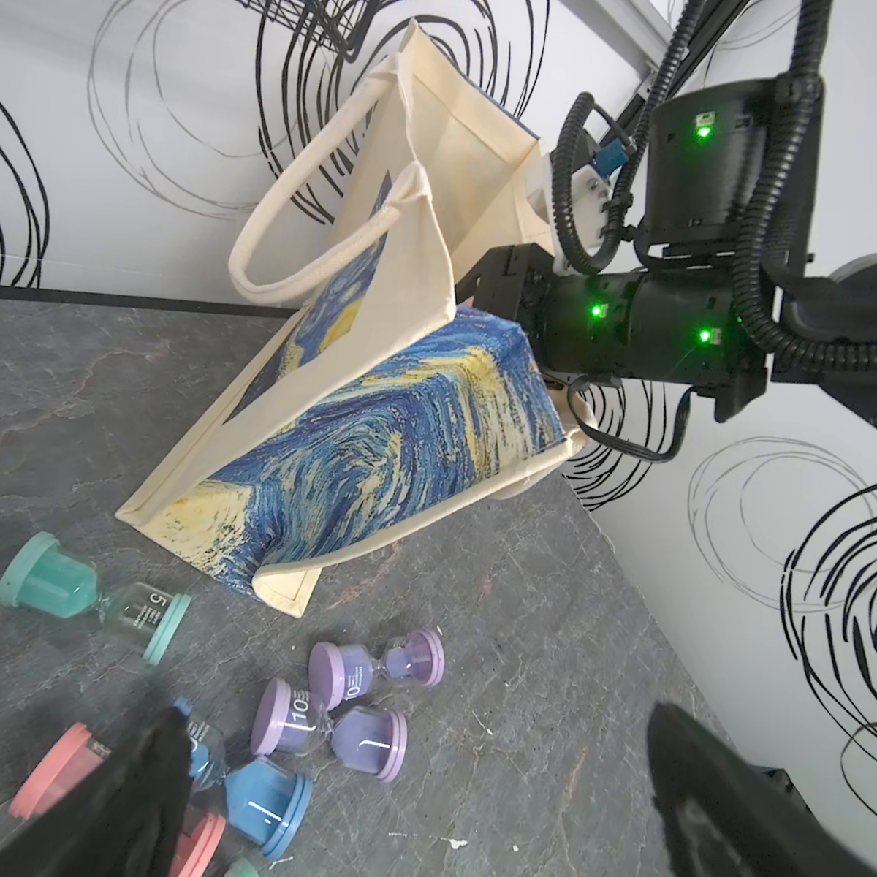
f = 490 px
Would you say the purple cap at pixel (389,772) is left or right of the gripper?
left
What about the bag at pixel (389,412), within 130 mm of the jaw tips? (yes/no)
no
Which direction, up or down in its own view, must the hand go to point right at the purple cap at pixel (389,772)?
down
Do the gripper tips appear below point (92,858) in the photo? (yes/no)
no
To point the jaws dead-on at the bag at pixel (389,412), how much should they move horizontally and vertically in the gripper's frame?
left 17 mm, down 31 mm
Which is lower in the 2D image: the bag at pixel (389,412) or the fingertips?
the fingertips
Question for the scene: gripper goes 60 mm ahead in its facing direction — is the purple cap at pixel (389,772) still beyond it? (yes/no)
yes
